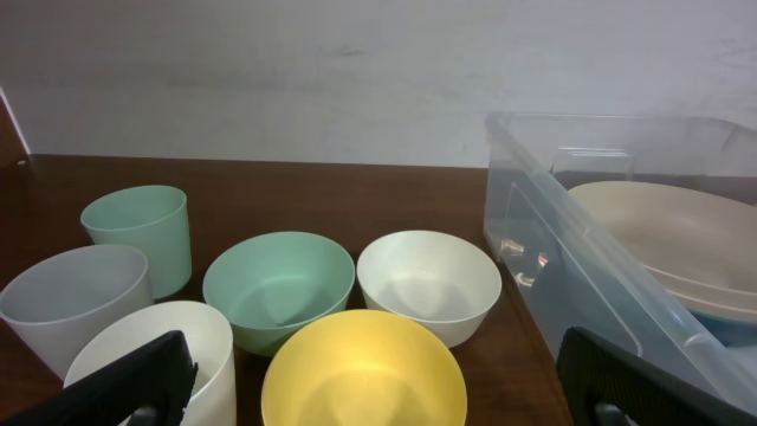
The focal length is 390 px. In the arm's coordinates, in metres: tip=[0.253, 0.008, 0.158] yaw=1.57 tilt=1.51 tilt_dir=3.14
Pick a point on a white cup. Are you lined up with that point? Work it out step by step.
White cup: pixel (213, 393)
Spot straight below the gripper: below the picture
Error right in the picture ~ -0.076 m
Error up in the picture ~ 0.051 m
Picture right, in the arm's axes = (cos(yaw), sin(yaw)) = (cos(1.57), sin(1.57)) = (0.001, 1.000)
Picture up, in the arm's axes = (-sin(yaw), cos(yaw)) = (-1.000, 0.001)
Move = error right * picture right + error up * picture up = -0.076 * (0.001, 1.000) + 0.051 * (-1.000, 0.001) = (-0.051, -0.076) m
New position = tip + move = (0.253, 0.008) + (-0.051, -0.076) = (0.202, -0.068) m
Distance to move = sqrt((-0.051)**2 + (-0.076)**2) = 0.092 m
Lined up (within 0.02 m)? 0.092 >= 0.02, so no
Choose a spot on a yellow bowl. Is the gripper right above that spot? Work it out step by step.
Yellow bowl: pixel (361, 367)
Spot straight below the gripper: below the picture
Error right in the picture ~ -0.006 m
Error up in the picture ~ 0.124 m
Picture right, in the arm's axes = (cos(yaw), sin(yaw)) = (cos(1.57), sin(1.57)) = (0.001, 1.000)
Picture up, in the arm's axes = (-sin(yaw), cos(yaw)) = (-1.000, 0.001)
Move = error right * picture right + error up * picture up = -0.006 * (0.001, 1.000) + 0.124 * (-1.000, 0.001) = (-0.124, -0.006) m
New position = tip + move = (0.253, 0.008) + (-0.124, -0.006) = (0.129, 0.002) m
Distance to move = sqrt((-0.124)**2 + (-0.006)**2) = 0.124 m
Lined up (within 0.02 m)? 0.124 >= 0.02, so no
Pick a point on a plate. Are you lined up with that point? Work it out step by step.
Plate: pixel (662, 231)
Spot straight below the gripper: below the picture
Error right in the picture ~ 0.311 m
Error up in the picture ~ 0.279 m
Picture right, in the arm's axes = (cos(yaw), sin(yaw)) = (cos(1.57), sin(1.57)) = (0.001, 1.000)
Picture up, in the arm's axes = (-sin(yaw), cos(yaw)) = (-1.000, 0.001)
Move = error right * picture right + error up * picture up = 0.311 * (0.001, 1.000) + 0.279 * (-1.000, 0.001) = (-0.279, 0.311) m
New position = tip + move = (0.253, 0.008) + (-0.279, 0.311) = (-0.026, 0.319) m
Distance to move = sqrt((-0.279)**2 + 0.311**2) = 0.418 m
Lined up (within 0.02 m)? 0.418 >= 0.02, so no
